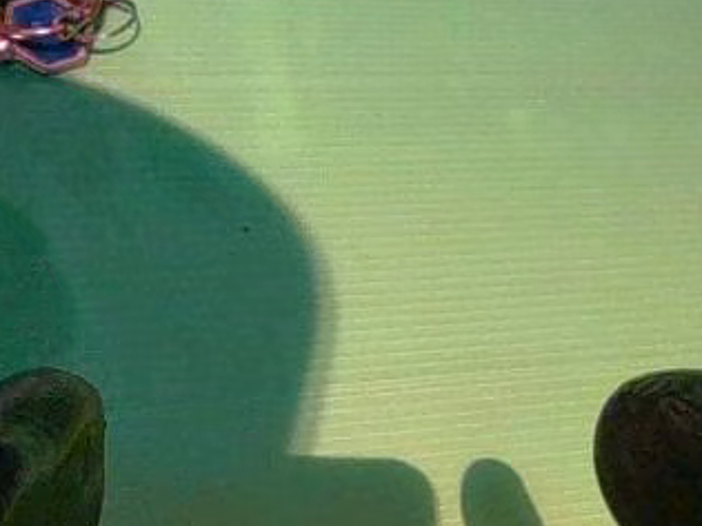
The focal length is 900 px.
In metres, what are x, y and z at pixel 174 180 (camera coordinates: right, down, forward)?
(-0.040, -0.018, 0.202)

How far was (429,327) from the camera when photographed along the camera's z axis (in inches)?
7.74

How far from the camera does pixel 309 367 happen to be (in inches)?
7.26

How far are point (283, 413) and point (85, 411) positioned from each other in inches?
3.50

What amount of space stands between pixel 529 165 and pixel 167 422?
0.113 metres

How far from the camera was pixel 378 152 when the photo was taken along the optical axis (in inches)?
8.66

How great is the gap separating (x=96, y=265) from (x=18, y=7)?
65mm

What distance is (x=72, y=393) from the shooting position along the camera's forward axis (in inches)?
3.64

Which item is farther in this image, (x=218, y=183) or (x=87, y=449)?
(x=218, y=183)

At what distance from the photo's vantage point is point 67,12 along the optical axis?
20.9cm

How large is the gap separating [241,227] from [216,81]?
1.67 inches

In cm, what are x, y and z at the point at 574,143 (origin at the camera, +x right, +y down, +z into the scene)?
(5.7, -3.0, 23.6)

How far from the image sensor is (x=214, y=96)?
21.7 centimetres

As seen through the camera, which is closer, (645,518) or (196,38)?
(645,518)

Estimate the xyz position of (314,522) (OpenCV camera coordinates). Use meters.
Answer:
(-0.007, 0.050, 0.166)

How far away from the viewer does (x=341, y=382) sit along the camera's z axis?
0.604 feet

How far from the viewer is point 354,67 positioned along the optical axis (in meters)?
0.232

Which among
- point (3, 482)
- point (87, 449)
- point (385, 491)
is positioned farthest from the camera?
point (385, 491)

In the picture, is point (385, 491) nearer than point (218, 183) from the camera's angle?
Yes

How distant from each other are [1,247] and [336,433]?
0.262ft

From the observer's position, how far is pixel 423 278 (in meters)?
0.203

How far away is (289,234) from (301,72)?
0.048 metres

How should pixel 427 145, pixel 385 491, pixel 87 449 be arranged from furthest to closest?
pixel 427 145 > pixel 385 491 > pixel 87 449
